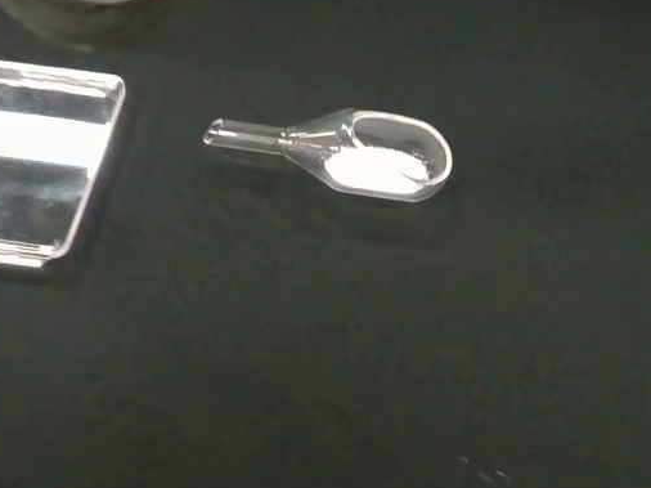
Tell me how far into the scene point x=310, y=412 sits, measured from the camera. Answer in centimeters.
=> 28.7 cm
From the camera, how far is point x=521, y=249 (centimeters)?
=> 32.5 cm
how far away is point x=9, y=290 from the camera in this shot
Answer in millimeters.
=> 310 mm
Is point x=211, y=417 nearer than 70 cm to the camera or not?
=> yes
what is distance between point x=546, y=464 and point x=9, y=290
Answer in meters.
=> 0.212 m
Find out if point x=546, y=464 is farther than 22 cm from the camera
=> yes
